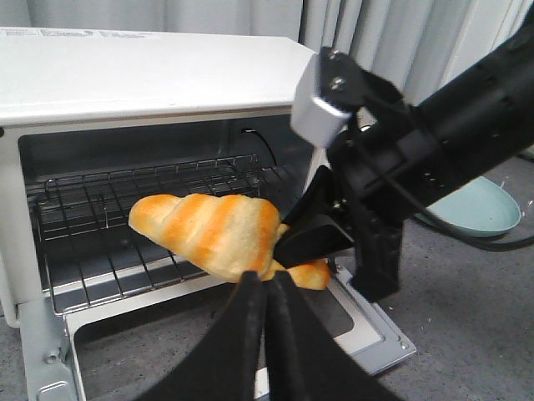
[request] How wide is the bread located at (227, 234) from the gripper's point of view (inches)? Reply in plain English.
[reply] Close to 2.2 inches.
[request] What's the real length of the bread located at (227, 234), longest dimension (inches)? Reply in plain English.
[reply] Around 3.6 inches, longest side.
